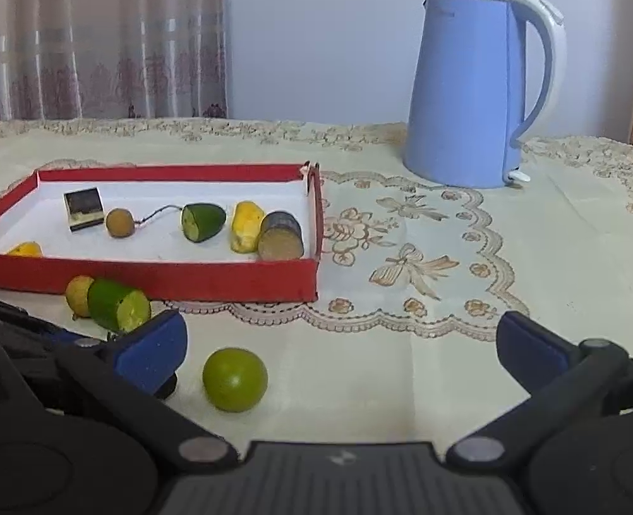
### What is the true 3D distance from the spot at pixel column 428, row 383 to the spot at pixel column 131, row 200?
It comes to 14.2 inches.

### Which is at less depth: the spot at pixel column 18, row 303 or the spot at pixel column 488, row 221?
Looks like the spot at pixel column 18, row 303.

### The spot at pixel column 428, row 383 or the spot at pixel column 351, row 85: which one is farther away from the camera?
the spot at pixel column 351, row 85

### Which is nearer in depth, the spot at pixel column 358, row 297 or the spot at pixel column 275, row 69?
Looks like the spot at pixel column 358, row 297.

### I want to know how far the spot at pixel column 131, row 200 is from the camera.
18.7 inches or so.

